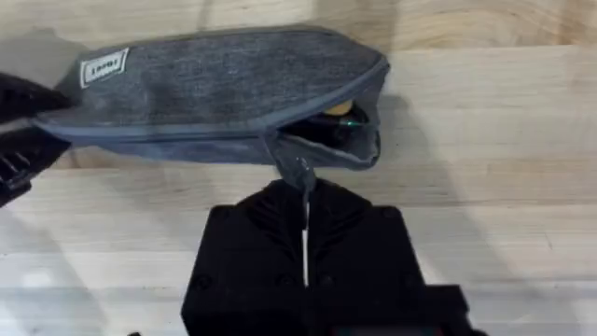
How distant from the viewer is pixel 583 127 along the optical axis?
27.6 cm

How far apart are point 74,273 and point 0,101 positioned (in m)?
0.23

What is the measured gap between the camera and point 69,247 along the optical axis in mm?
339

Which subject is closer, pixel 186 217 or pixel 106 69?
pixel 106 69

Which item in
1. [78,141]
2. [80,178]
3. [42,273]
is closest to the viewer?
[78,141]

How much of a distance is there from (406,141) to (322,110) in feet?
0.36

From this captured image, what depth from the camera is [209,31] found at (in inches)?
9.99

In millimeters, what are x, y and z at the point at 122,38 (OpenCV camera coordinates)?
(-136, -94, 258)

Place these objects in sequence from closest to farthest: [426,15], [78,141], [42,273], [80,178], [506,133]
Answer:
[78,141]
[426,15]
[506,133]
[80,178]
[42,273]

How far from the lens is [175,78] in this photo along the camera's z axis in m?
0.21

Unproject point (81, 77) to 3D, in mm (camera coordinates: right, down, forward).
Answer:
(-148, -57, 228)

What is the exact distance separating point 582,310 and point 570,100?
0.23 m

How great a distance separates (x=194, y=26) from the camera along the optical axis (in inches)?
9.96

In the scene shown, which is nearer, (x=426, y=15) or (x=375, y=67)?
(x=375, y=67)

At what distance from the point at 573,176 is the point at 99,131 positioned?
14.39 inches

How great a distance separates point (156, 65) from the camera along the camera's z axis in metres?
0.21

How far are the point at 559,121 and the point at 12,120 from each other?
1.269 ft

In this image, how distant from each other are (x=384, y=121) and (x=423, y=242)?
0.13 m

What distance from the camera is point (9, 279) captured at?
35.8 centimetres

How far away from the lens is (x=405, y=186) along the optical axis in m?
0.30

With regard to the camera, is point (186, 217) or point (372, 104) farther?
point (186, 217)

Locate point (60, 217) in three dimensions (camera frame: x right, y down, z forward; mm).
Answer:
(-231, 52, 325)

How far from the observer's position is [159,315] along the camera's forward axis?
0.37m
